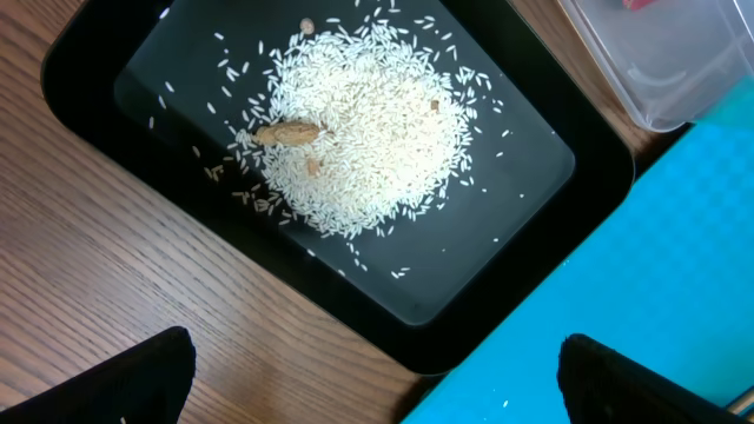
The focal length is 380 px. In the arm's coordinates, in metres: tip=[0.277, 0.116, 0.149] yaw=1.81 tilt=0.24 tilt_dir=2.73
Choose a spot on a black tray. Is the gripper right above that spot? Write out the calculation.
Black tray: at (425, 318)
Going straight down, the gripper lands at: (340, 203)
Gap right in the image: about 0.061 m
Gap up in the image: about -0.088 m
Image right, in the arm's axes = (cos(yaw), sin(yaw)) = (cos(1.81), sin(1.81)) = (-0.237, 0.972)
Image up, in the arm's axes = (-sin(yaw), cos(yaw)) = (-0.972, -0.237)
Move = gap right * image right + gap up * image up = 0.061 * (-0.237, 0.972) + (-0.088) * (-0.972, -0.237) = (0.071, 0.080) m
New position = tip + move = (0.277, 0.116) + (0.071, 0.080) = (0.348, 0.196) m
Length of the move = sqrt(0.071^2 + 0.080^2) = 0.107 m
Lined up (within 0.02 m)? 0.107 >= 0.02, so no
